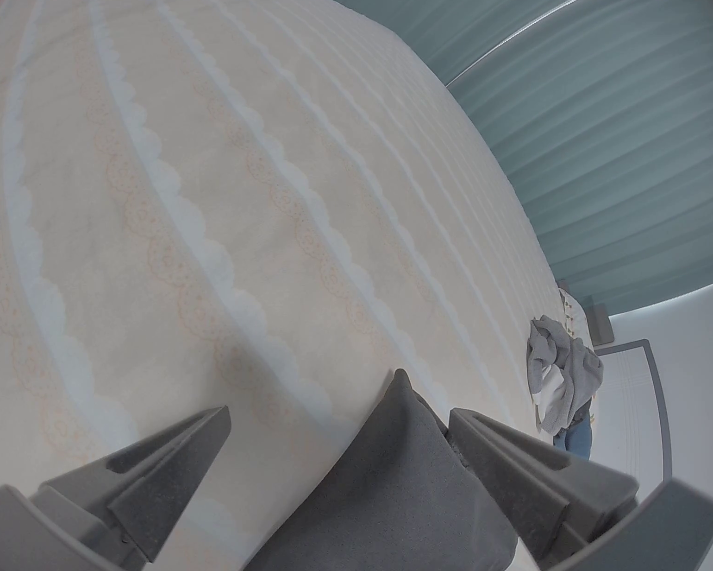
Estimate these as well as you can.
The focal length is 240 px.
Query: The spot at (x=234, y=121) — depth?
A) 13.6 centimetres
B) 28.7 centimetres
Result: A
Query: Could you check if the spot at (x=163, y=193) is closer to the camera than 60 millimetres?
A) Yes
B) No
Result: B
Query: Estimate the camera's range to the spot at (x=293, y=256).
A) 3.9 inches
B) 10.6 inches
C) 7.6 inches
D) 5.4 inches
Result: D
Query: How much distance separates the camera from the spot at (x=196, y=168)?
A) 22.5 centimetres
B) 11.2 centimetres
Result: B
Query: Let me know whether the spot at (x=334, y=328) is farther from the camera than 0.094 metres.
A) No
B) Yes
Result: B
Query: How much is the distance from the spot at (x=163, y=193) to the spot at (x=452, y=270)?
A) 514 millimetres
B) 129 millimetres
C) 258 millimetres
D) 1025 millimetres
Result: C
